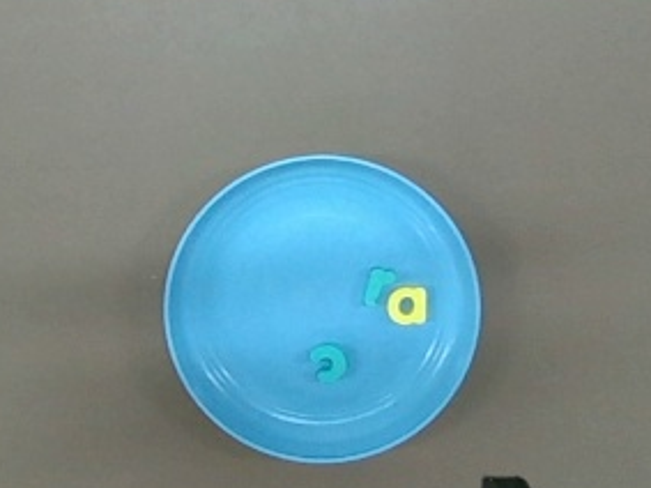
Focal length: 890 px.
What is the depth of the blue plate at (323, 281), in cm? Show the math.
Real span ~ 19.8 cm
Opposite edges: (164, 309), (479, 309)
Apparent span = 479 - 164 = 315 px
Depth = focal length * real span / apparent span = 890 * 19.8 / 315 = 55.9 cm
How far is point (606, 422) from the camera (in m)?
0.587
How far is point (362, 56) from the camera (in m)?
0.565
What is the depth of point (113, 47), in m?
0.568
